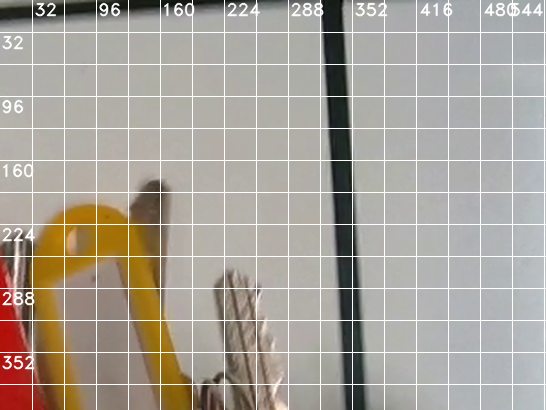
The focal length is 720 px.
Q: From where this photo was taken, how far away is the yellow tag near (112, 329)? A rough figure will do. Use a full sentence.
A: The image puts the yellow tag near (112, 329) at a depth of 12 cm.
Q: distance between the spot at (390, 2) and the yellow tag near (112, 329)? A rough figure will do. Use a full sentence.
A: The 3D distance between the spot at (390, 2) and the yellow tag near (112, 329) comes to 8 cm.
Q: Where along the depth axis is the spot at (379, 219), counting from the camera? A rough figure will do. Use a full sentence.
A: Along the camera's viewing axis, the spot at (379, 219) is 13 cm out.
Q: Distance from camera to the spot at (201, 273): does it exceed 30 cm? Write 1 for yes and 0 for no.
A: 0
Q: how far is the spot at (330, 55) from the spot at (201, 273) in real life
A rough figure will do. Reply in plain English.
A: Straight-line distance, the spot at (201, 273) to the spot at (330, 55): 5 cm.
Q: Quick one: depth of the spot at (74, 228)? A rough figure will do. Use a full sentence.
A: From where the picture was taken, the spot at (74, 228) is about 13 cm away.
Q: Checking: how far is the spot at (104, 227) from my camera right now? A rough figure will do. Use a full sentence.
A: From the lens, the spot at (104, 227) is about 13 cm away.
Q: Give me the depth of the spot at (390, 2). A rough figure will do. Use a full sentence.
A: The distance from the camera to the spot at (390, 2) comes out to 14 cm.
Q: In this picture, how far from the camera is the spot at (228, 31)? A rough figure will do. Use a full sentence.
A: Measured from the camera, the spot at (228, 31) is 14 cm away.
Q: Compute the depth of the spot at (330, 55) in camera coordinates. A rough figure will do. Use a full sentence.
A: From the viewpoint of this photo, the spot at (330, 55) is 14 cm away.
